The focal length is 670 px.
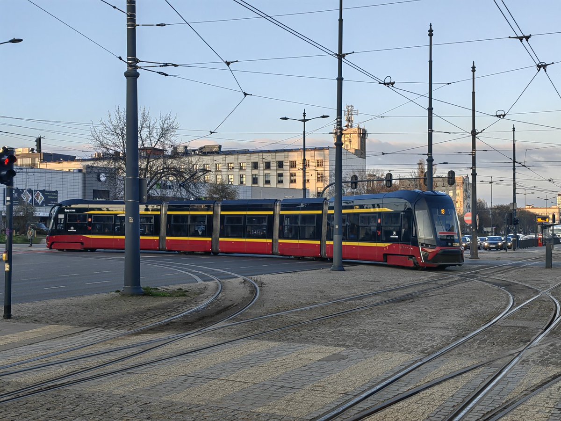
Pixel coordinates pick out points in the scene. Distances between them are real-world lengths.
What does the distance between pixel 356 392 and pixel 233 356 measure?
243 centimetres

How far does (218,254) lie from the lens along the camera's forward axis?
4084 cm

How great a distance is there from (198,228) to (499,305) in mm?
25072

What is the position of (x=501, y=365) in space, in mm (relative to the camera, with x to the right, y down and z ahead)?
(2730, 1909, 8289)

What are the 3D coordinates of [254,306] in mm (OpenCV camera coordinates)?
(-565, 2081, 14602)

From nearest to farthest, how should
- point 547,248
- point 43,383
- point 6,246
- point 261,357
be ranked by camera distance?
1. point 43,383
2. point 261,357
3. point 6,246
4. point 547,248

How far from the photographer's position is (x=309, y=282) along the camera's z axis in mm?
20297

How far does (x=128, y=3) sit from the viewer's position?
15.4m

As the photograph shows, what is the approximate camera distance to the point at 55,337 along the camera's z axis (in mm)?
10484

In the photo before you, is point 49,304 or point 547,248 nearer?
point 49,304

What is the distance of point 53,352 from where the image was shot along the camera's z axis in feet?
30.2

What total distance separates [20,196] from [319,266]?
5282cm

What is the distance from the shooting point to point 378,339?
10266mm

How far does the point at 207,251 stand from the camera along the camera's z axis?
3809 centimetres

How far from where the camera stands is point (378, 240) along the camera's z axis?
93.0 feet

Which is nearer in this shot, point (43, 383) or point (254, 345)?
point (43, 383)

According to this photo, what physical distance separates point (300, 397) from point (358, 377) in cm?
114

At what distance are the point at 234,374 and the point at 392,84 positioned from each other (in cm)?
2443

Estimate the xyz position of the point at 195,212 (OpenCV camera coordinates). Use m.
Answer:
(-4.82, 0.12, 37.88)

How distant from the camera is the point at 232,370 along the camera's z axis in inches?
314

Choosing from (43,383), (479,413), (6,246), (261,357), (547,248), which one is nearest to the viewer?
(479,413)

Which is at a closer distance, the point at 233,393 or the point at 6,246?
the point at 233,393

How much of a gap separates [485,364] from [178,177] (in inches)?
1878
